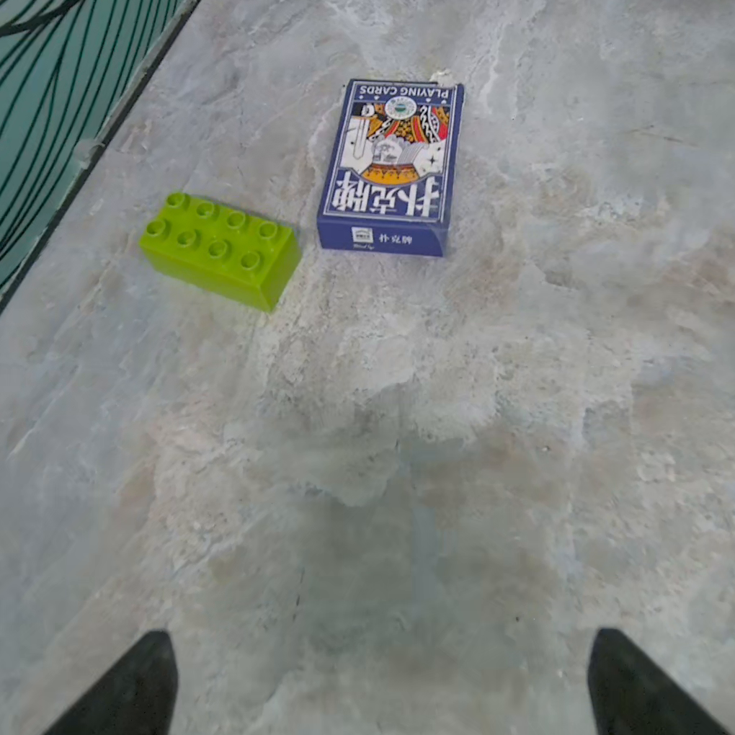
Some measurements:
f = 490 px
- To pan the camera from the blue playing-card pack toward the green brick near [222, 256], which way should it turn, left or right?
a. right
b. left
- b
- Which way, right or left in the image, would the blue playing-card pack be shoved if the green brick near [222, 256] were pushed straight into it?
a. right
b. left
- a
